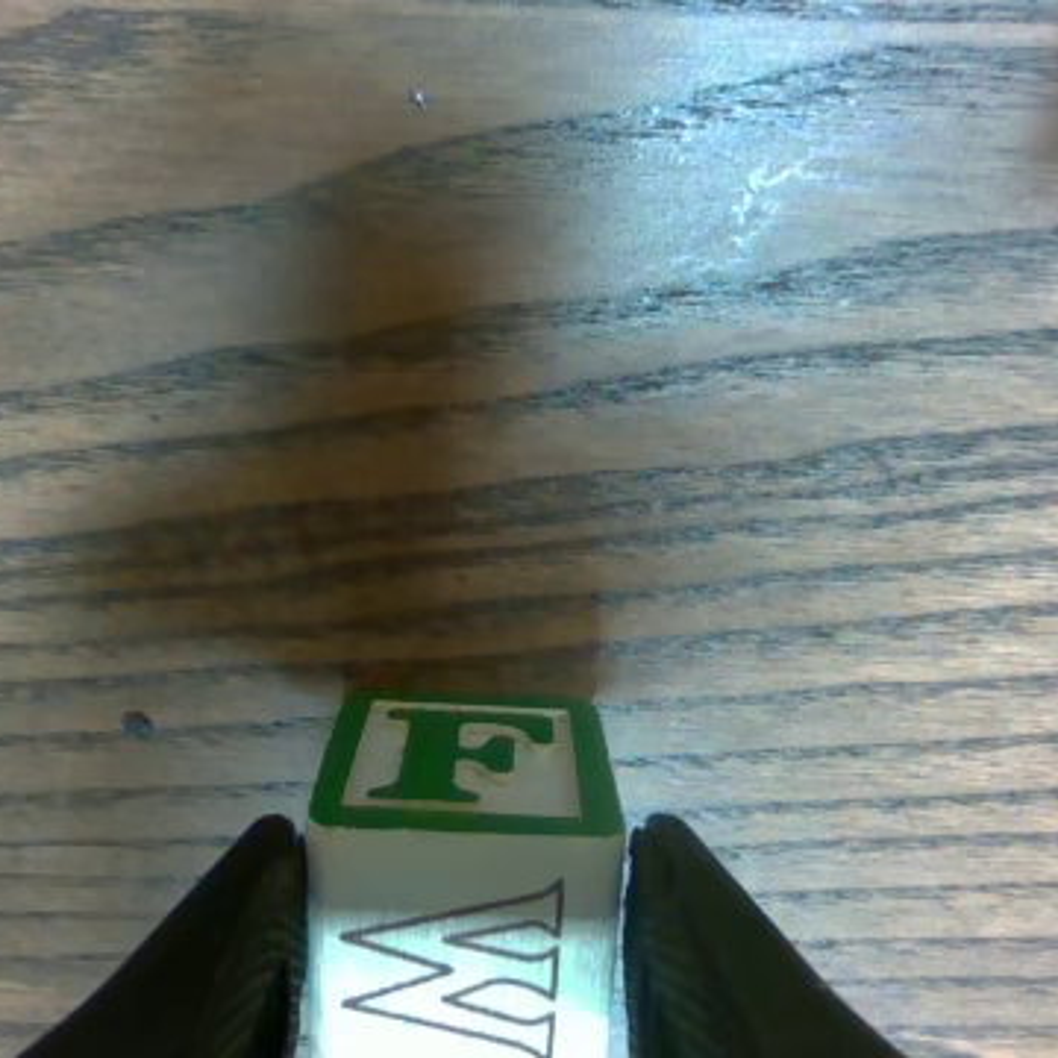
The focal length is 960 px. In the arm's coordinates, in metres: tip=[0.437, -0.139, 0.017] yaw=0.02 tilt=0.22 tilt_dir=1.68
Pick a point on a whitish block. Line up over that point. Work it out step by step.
Whitish block: at (465, 836)
Where the gripper would land: (444, 868)
Gap right in the picture ≈ 0.002 m
Gap up in the picture ≈ 0.010 m
Picture right, in the arm's axes = (cos(yaw), sin(yaw)) = (cos(0.02), sin(0.02)) = (1.000, 0.020)
Picture up, in the arm's axes = (-sin(yaw), cos(yaw)) = (-0.020, 1.000)
Move = gap right × picture right + gap up × picture up = 0.002 × (1.000, 0.020) + 0.010 × (-0.020, 1.000) = (0.002, 0.010) m
New position = tip + move = (0.437, -0.139) + (0.002, 0.010) = (0.439, -0.129) m
Length of the move = √(0.002² + 0.010²) = 0.010 m
Lined up to begin with (within 0.02 m)? 0.010 < 0.02, so yes
